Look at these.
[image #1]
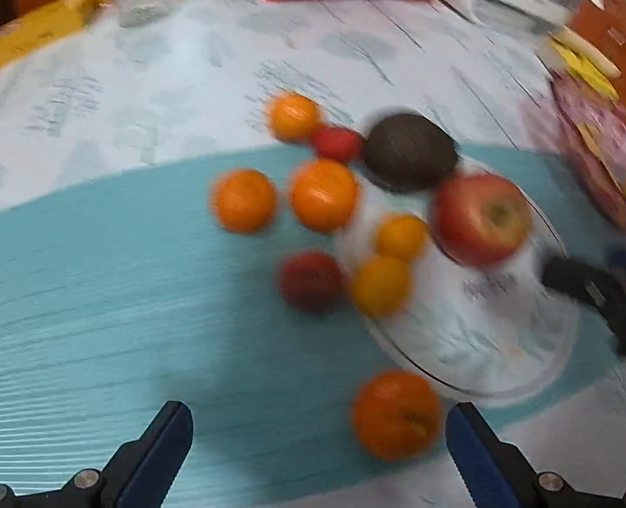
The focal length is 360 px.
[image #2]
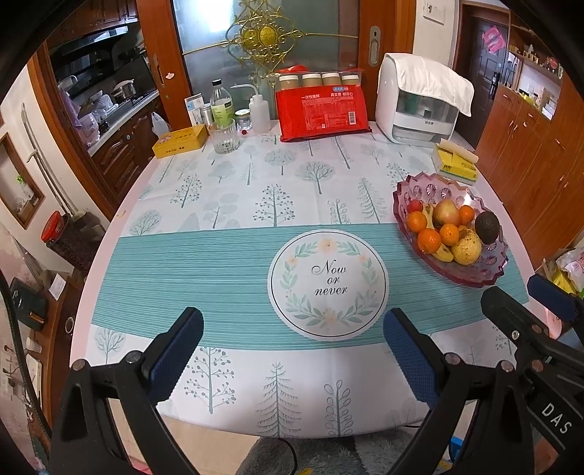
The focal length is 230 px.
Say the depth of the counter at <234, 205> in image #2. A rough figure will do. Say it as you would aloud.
Four hundred seventy-eight millimetres.
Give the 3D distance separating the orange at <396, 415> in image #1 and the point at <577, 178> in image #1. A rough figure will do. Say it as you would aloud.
Three hundred fifty-three millimetres.
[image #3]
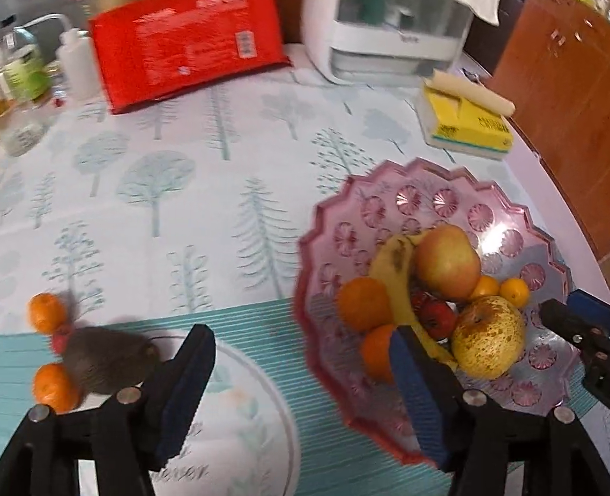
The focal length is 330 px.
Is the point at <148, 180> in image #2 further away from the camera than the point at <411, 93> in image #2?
Yes.
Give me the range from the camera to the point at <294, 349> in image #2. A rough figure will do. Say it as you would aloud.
Three hundred six millimetres.
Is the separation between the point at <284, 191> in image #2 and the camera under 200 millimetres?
No.
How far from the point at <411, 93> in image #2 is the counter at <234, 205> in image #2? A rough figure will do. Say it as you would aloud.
Five hundred seventy-three millimetres.
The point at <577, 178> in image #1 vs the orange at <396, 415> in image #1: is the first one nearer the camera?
No.
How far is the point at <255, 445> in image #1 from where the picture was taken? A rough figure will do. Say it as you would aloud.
One hundred sixty-one millimetres.
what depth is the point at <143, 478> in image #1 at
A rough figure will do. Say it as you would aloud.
Sixty-nine millimetres.
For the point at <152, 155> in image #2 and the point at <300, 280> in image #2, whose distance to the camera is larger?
The point at <152, 155> in image #2.
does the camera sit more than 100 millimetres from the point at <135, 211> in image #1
Yes.
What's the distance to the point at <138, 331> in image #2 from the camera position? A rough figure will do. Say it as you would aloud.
Three hundred twenty-one millimetres.
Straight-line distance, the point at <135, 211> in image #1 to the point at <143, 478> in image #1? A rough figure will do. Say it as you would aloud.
One hundred ninety-two millimetres.
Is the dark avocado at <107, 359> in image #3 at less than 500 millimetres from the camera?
Yes.
